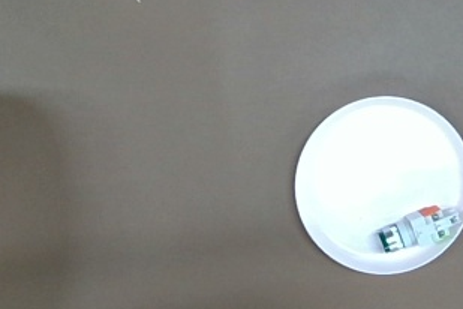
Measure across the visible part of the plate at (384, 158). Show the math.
Real span ≈ 18.5 cm
Edge pixels: (384, 96), (384, 273)
Span in pixels = 273 - 96 = 177 px
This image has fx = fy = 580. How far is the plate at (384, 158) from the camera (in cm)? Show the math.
Distance from the camera = focal length × real span / span in pixels = 580 × 18.5 / 177 = 60.6 cm
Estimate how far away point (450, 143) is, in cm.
60.6
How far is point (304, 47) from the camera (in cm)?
60.4
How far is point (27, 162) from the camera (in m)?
0.623
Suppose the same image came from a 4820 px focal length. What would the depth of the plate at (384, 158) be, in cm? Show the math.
Distance from the camera = focal length × real span / span in pixels = 4820 × 18.5 / 177 = 503.8 cm
